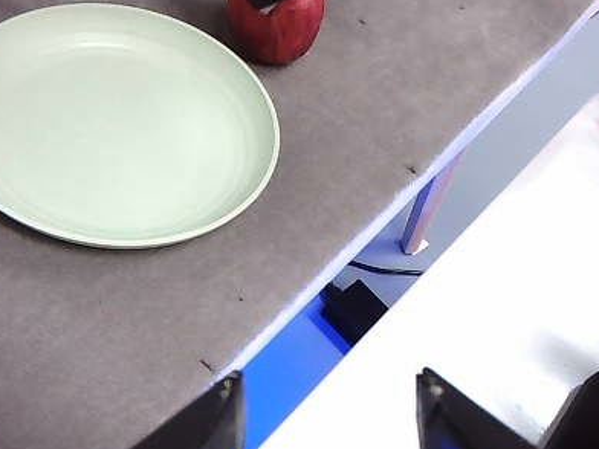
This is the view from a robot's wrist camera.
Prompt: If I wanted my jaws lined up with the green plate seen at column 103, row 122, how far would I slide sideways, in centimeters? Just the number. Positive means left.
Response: 14.4

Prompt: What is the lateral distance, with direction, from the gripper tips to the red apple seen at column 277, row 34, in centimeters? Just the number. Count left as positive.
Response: 3.8

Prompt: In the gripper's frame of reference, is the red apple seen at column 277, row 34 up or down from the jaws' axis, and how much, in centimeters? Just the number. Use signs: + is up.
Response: 4.5

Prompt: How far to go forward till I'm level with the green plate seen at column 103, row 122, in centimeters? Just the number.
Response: 32.7

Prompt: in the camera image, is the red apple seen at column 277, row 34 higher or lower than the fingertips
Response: higher

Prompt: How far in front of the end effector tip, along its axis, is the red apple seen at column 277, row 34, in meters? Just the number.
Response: 0.402

